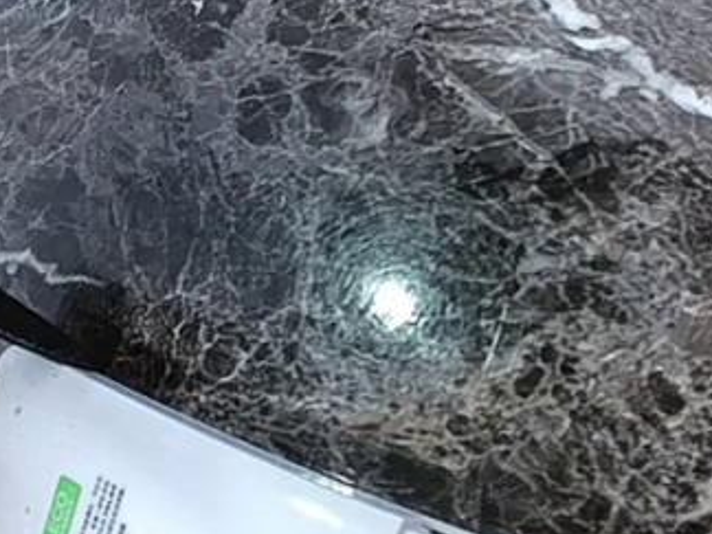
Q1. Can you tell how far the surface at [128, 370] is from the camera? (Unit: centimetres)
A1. 15.9 centimetres.

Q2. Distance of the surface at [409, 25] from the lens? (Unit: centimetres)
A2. 15.9 centimetres.

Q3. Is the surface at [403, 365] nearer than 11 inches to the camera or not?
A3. Yep.

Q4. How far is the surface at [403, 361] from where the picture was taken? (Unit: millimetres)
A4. 133 millimetres.

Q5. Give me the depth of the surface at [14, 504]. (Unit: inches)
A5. 5.4 inches.

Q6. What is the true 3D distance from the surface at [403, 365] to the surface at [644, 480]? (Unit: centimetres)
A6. 4.7 centimetres.

